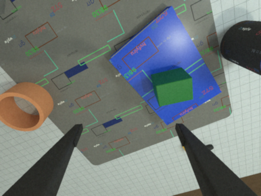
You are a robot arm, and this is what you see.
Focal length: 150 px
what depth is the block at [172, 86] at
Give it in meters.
0.249

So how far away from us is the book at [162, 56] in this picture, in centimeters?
27.9

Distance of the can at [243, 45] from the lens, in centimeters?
23.7

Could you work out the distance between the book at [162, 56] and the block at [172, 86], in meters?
0.065

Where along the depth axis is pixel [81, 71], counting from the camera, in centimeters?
31.6

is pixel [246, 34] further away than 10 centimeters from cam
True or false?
true

